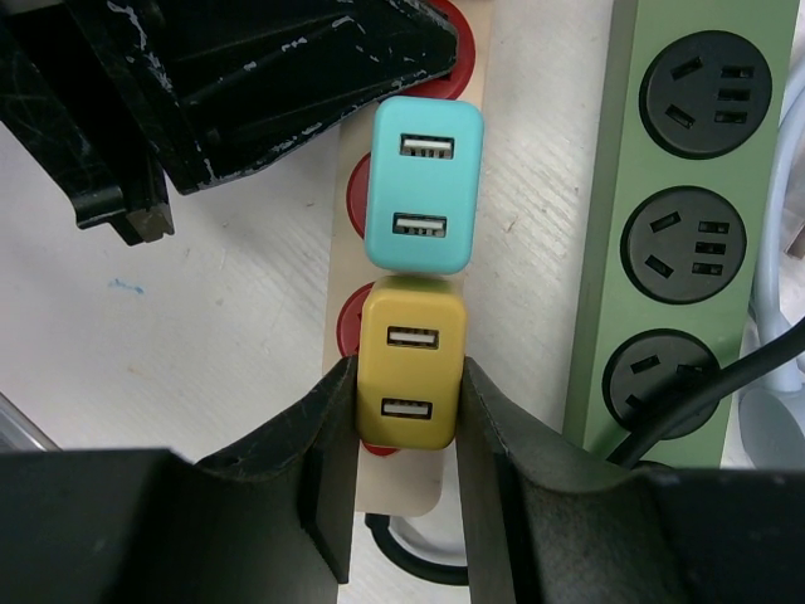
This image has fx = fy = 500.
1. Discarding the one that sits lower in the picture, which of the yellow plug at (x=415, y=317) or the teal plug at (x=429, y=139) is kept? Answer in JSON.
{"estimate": "the teal plug"}
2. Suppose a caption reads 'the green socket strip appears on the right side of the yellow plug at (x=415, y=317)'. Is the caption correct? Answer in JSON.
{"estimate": "yes"}
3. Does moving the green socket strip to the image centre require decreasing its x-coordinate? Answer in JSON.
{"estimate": "yes"}
